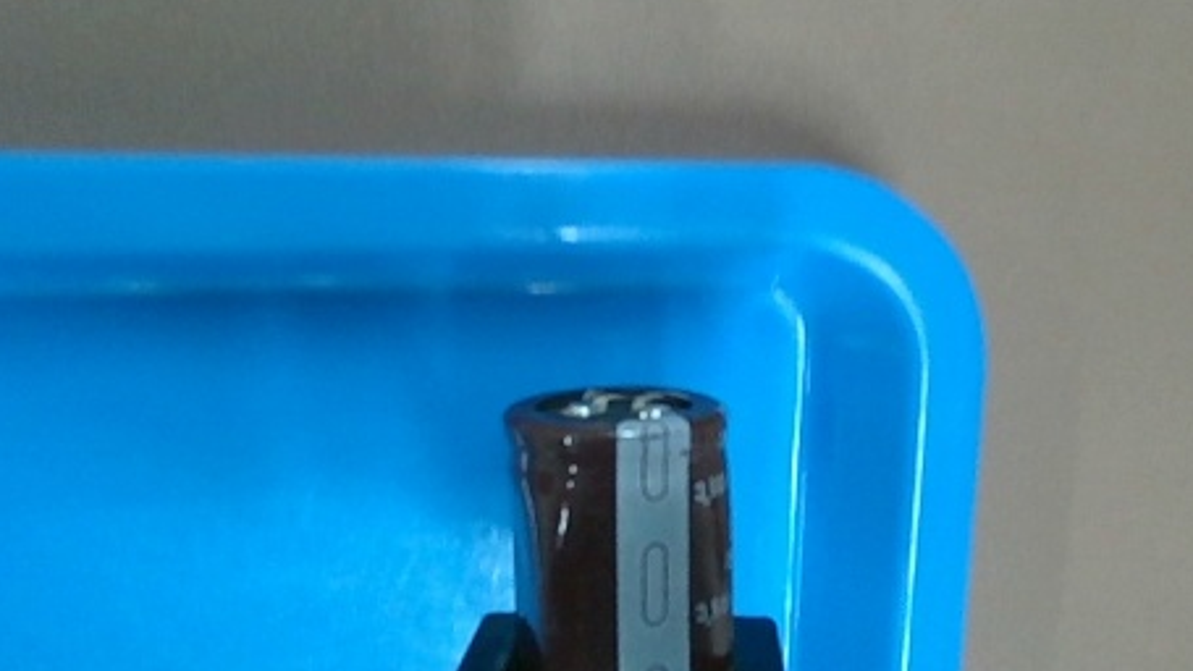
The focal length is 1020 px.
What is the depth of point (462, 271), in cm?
17.0
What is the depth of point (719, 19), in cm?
19.0
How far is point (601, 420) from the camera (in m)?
0.124
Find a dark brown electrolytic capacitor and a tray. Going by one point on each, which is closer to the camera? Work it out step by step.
Dark brown electrolytic capacitor: pixel (620, 462), depth ~ 12.2 cm
Tray: pixel (176, 480), depth ~ 18.0 cm
Compare the depths: 12.2 < 18.0
Answer: dark brown electrolytic capacitor
